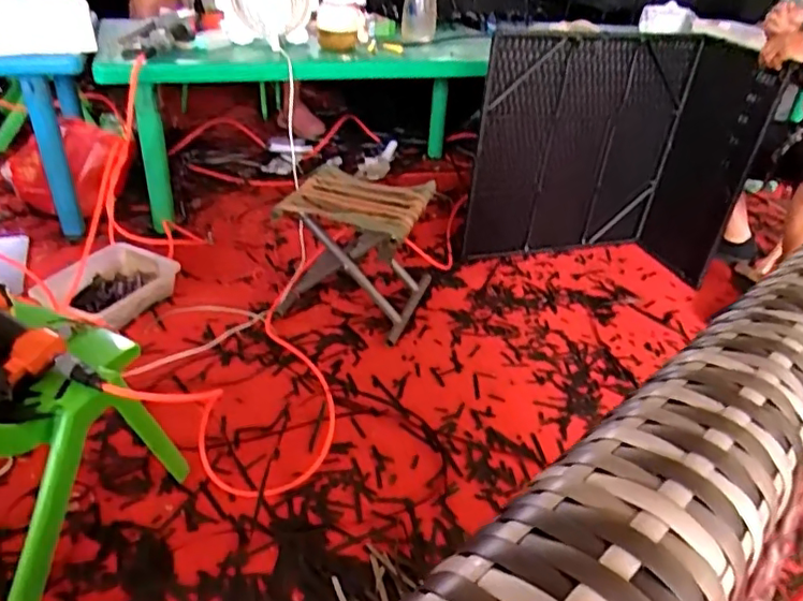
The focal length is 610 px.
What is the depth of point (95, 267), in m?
1.386
